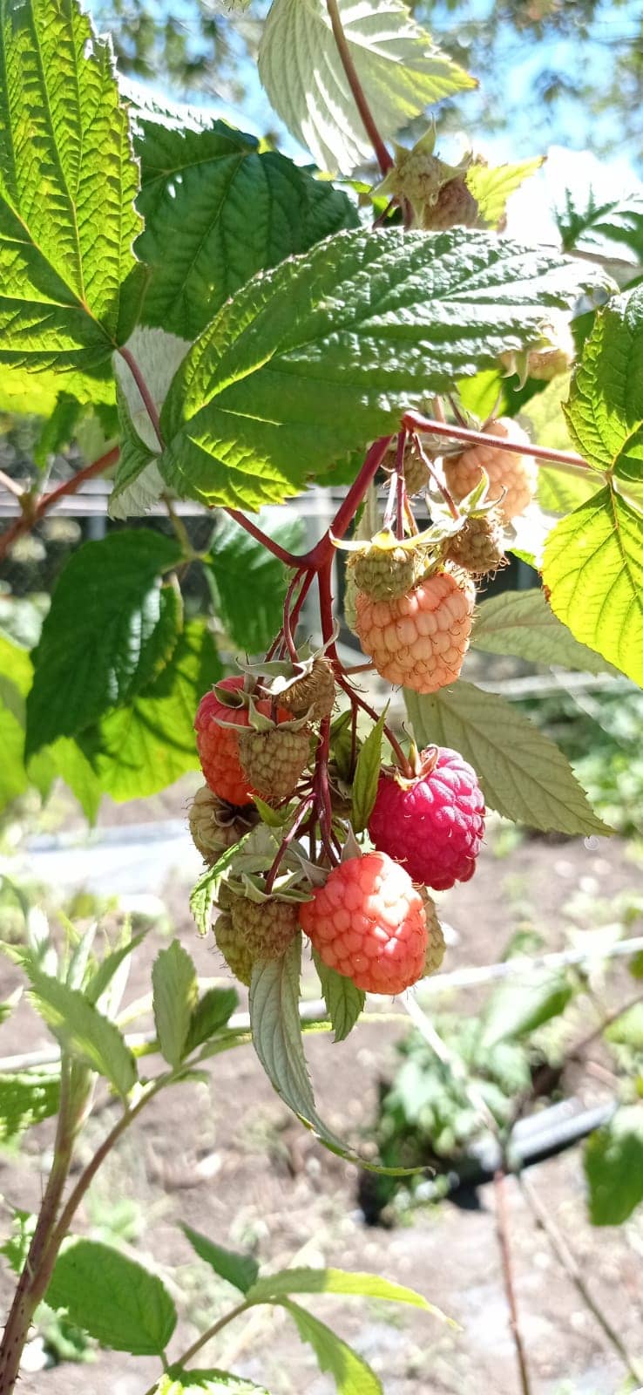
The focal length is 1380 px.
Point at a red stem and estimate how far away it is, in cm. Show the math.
Pixel: (489, 439)
Edge pixels: (402, 418), (590, 466)
Apparent span = √((590 − 402)² + (466 − 418)²) = 194 px
Real span ≈ 3.2 cm
Depth = focal length × real span / apparent span = 1380 × 3.2 / 194 = 22.8 cm
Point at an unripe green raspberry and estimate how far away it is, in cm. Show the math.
Pixel: (254, 932)
Edge pixels: (223, 957), (294, 901)
Apparent span = √((294 − 223)² + (957 − 901)²) = 90 px
Real span ≈ 1.4 cm
Depth = focal length × real span / apparent span = 1380 × 1.4 / 90 = 21.5 cm
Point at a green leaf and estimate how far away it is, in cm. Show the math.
Pixel: (343, 355)
Edge pixels: (159, 464), (557, 255)
Apparent span = √((557 − 159)² + (464 − 255)²) = 450 px
Real span ≈ 6.2 cm
Depth = focal length × real span / apparent span = 1380 × 6.2 / 450 = 19.0 cm
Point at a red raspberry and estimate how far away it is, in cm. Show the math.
Pixel: (368, 924)
Edge pixels: (341, 864), (401, 992)
Apparent span = √((401 − 341)² + (992 − 864)²) = 141 px
Real span ≈ 2.2 cm
Depth = focal length × real span / apparent span = 1380 × 2.2 / 141 = 21.5 cm
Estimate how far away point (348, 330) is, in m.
0.190
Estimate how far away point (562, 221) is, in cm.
30.5
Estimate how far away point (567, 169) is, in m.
0.311
